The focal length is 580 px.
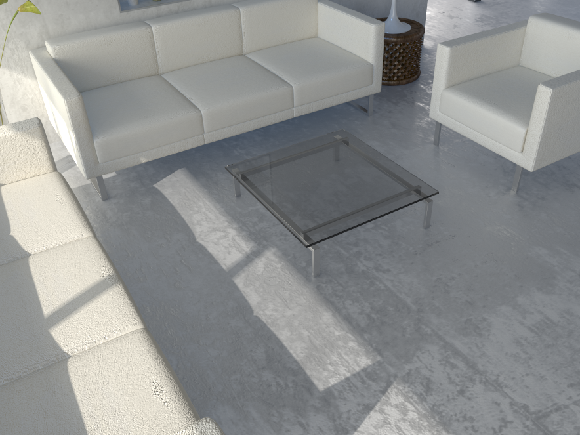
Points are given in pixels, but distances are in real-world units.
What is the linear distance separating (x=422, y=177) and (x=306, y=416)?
162 centimetres

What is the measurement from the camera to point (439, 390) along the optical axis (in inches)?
79.6

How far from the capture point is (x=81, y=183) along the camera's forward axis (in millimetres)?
3216

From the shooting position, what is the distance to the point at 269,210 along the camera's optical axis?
103 inches

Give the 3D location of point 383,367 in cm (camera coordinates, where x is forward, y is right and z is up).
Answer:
(211, 34, -55)

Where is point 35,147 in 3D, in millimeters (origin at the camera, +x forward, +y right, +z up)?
(2525, -1099, 303)

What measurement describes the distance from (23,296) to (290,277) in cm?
107

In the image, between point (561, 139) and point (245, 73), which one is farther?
point (245, 73)

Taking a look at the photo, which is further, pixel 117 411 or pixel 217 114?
pixel 217 114

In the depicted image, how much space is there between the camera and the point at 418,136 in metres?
3.52

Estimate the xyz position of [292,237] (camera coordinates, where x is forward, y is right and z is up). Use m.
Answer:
(2.75, 0.01, -0.10)

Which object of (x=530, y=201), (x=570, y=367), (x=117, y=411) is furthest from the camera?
(x=530, y=201)

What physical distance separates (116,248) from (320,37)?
2089mm

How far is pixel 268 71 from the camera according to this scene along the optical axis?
3.47 meters

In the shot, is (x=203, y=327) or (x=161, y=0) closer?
(x=203, y=327)

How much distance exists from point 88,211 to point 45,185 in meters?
0.51

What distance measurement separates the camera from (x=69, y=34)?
335 centimetres

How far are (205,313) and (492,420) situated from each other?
1143mm

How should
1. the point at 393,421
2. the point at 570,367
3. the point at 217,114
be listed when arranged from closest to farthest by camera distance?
the point at 393,421 < the point at 570,367 < the point at 217,114

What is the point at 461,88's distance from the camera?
3.16 m

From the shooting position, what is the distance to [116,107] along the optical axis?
309 centimetres

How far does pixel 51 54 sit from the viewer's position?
3150mm

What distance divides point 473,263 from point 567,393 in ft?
2.33
